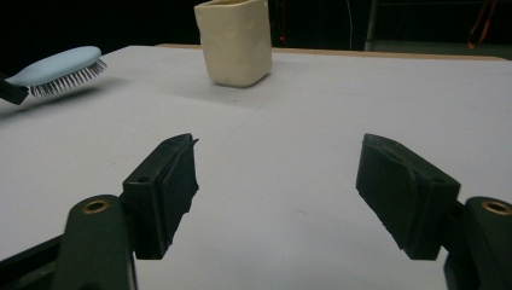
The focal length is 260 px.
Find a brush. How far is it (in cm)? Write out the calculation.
Pixel: (68, 69)
Edge pixels: (45, 59), (58, 92)
Apparent size = sqrt((58 - 45)**2 + (92 - 59)**2) = 35 px
True size ~ 5.4 cm
Distance = focal length * true size / apparent size = 260 * 5.4 / 35 = 40.1 cm
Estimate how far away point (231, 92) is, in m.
0.367
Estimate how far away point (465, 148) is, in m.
0.217
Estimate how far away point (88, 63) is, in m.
0.396
